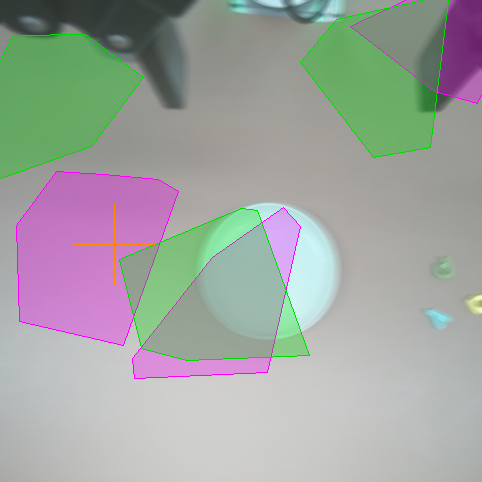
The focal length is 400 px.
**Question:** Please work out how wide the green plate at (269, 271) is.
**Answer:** 199 mm

